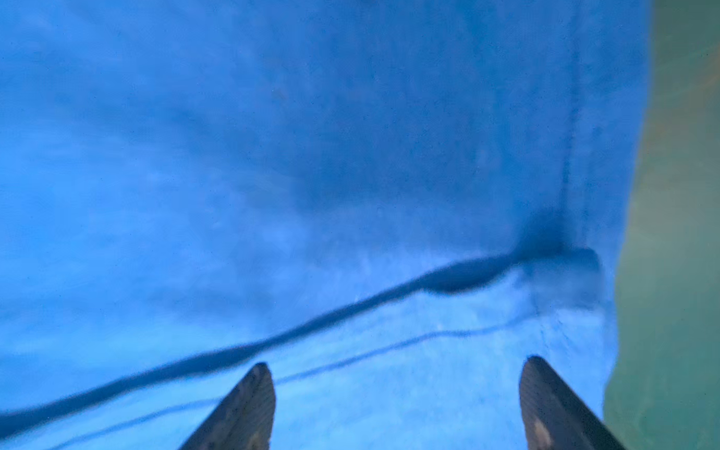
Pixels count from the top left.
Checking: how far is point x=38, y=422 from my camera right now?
~12.0 centimeters.
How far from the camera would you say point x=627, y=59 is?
~8.0 centimeters.
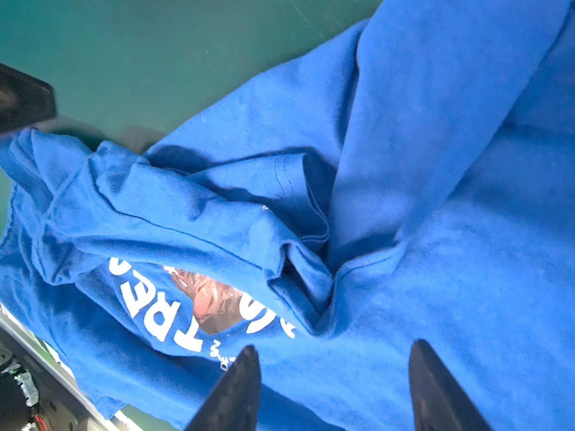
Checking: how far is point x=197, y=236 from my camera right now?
~19.4 centimeters.
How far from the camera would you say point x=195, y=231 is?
~19.4 centimeters.
